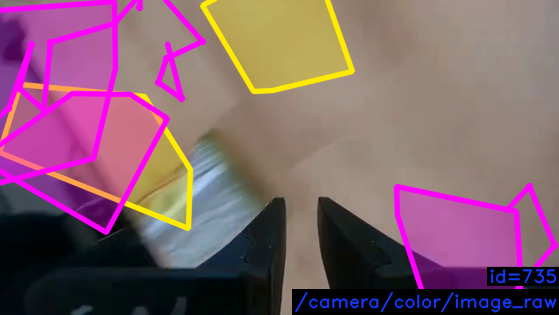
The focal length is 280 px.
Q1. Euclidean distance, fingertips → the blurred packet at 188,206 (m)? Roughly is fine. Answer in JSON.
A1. {"value_m": 0.16}

